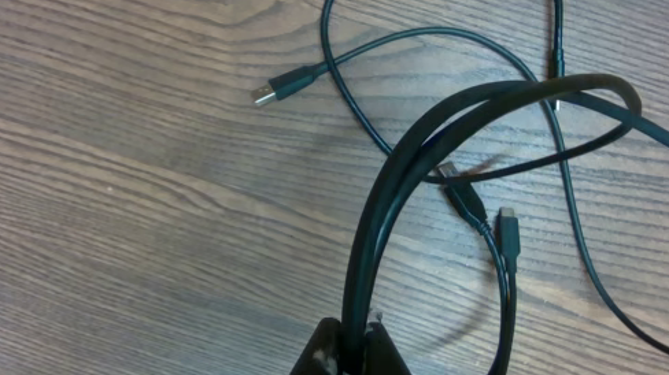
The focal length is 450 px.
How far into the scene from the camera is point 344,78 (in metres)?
0.277

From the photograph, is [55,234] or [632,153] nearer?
[632,153]

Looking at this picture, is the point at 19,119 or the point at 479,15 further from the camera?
the point at 19,119

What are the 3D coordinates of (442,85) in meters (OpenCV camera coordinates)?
(0.067, -0.063, 0.272)

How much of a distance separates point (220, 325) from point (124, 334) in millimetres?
64

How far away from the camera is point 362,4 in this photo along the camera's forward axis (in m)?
0.274

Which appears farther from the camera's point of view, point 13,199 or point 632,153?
point 13,199

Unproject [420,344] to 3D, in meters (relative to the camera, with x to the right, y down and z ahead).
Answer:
(0.055, 0.100, 0.282)

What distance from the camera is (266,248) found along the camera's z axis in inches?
11.26

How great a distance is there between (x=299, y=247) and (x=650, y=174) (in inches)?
8.83

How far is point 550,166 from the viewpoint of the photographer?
27.0 cm

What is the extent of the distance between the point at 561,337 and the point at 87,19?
36.2cm

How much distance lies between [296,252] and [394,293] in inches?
2.64

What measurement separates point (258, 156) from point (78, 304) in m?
0.153

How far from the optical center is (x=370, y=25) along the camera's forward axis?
0.898ft

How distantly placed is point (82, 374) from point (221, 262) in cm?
12.1

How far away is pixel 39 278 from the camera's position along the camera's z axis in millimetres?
299

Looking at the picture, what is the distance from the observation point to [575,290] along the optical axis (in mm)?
273

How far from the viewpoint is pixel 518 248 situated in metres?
0.272

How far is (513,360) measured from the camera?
0.913 feet

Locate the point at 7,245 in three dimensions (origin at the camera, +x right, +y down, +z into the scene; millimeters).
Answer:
(-212, 38, 299)
